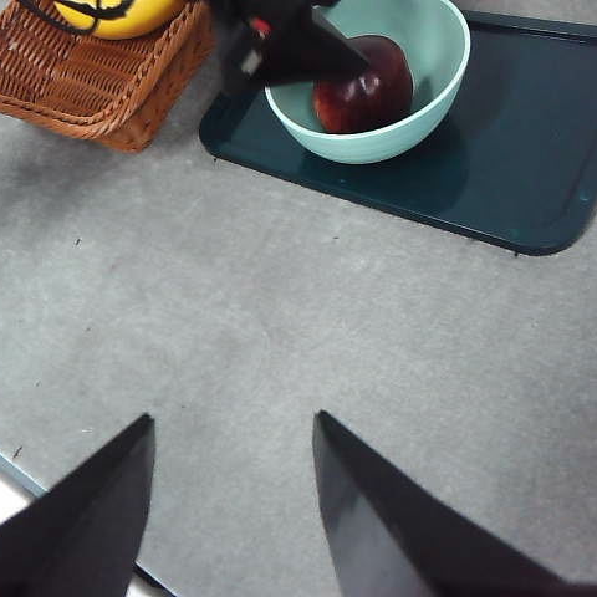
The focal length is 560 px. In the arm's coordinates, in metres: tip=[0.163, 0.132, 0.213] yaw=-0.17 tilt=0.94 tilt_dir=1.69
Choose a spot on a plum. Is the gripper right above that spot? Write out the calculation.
Plum: at (371, 81)
Where the gripper would land: (372, 535)
Gap right in the picture ≈ 0.038 m
Gap up in the picture ≈ 0.235 m
Picture right, in the arm's axes = (cos(yaw), sin(yaw)) = (cos(-0.17), sin(-0.17)) = (0.986, -0.169)
Picture up, in the arm's axes = (-sin(yaw), cos(yaw)) = (0.169, 0.986)
Move = gap right × picture right + gap up × picture up = 0.038 × (0.986, -0.169) + 0.235 × (0.169, 0.986) = (0.077, 0.225) m
New position = tip + move = (0.163, 0.132) + (0.077, 0.225) = (0.240, 0.357) m
Length of the move = √(0.077² + 0.225²) = 0.238 m
Lined up (within 0.02 m)? 0.238 ≥ 0.02, so no
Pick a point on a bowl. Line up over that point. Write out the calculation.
Bowl: at (421, 64)
Where the gripper would land: (372, 535)
Gap right in the picture ≈ 0.069 m
Gap up in the picture ≈ 0.273 m
Picture right, in the arm's axes = (cos(yaw), sin(yaw)) = (cos(-0.17), sin(-0.17)) = (0.986, -0.169)
Picture up, in the arm's axes = (-sin(yaw), cos(yaw)) = (0.169, 0.986)
Move = gap right × picture right + gap up × picture up = 0.069 × (0.986, -0.169) + 0.273 × (0.169, 0.986) = (0.114, 0.258) m
New position = tip + move = (0.163, 0.132) + (0.114, 0.258) = (0.277, 0.390) m
Length of the move = √(0.114² + 0.258²) = 0.282 m
Already lined up (within 0.02 m)? 0.282 ≥ 0.02, so no
